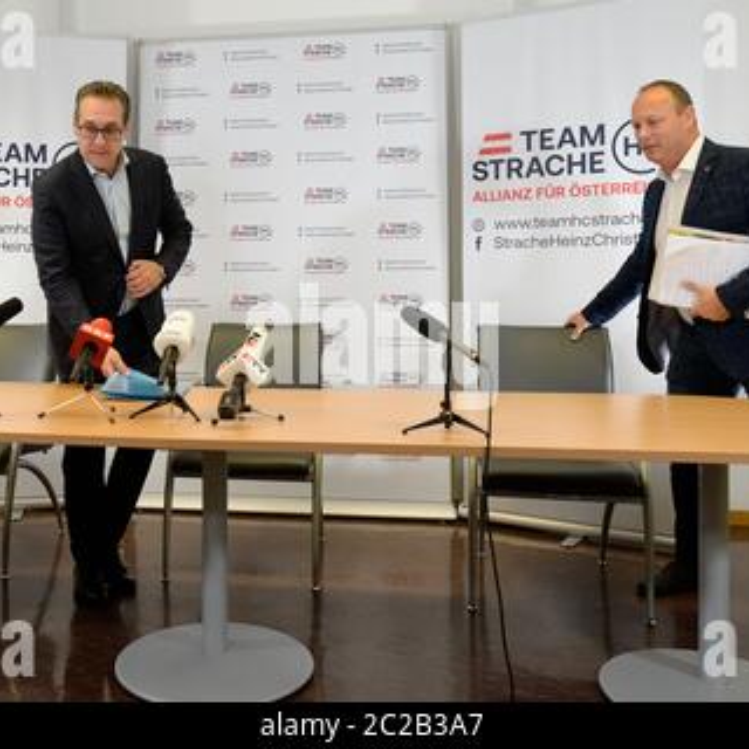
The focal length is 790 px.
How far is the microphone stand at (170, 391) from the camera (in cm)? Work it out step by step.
Edges: (128, 416), (199, 416)
True size across the view: about 17.6 cm
Size in the image = 199 - 128 = 71 px
Depth = focal length * true size / size in the image = 790 * 17.6 / 71 = 195.8 cm
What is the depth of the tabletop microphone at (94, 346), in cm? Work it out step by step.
Edges: (100, 317), (80, 382)
True size across the view: about 17.1 cm
Size in the image = sqrt((100 - 80)^2 + (382 - 317)^2) = 68 px
Depth = focal length * true size / size in the image = 790 * 17.1 / 68 = 198.7 cm
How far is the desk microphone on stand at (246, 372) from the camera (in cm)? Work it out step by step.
Edges: (249, 329), (252, 414)
True size across the view: about 20.8 cm
Size in the image = sqrt((252 - 249)^2 + (414 - 329)^2) = 85 px
Depth = focal length * true size / size in the image = 790 * 20.8 / 85 = 193.3 cm
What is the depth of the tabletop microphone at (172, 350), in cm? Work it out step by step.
Edges: (192, 312), (159, 380)
True size across the view: about 18.5 cm
Size in the image = sqrt((192 - 159)^2 + (380 - 312)^2) = 76 px
Depth = focal length * true size / size in the image = 790 * 18.5 / 76 = 192.3 cm
